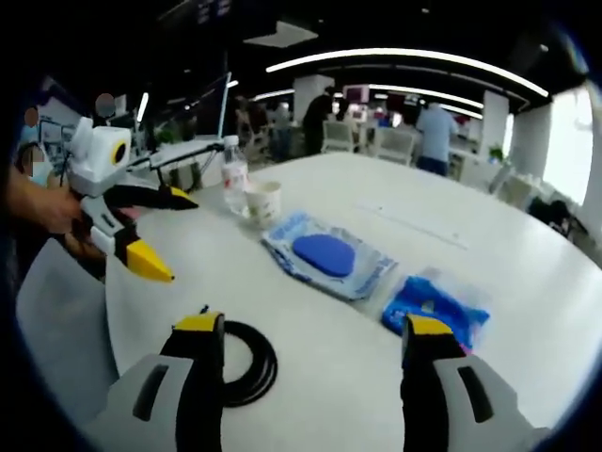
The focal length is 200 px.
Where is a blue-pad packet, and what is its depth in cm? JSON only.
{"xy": [372, 264], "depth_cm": 28.1}
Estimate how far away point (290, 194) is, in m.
0.54
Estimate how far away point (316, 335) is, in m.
0.20
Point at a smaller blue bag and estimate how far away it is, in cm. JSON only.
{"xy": [419, 297], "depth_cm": 20.7}
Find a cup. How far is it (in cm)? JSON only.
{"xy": [261, 195], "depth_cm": 33.8}
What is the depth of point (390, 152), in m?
2.26
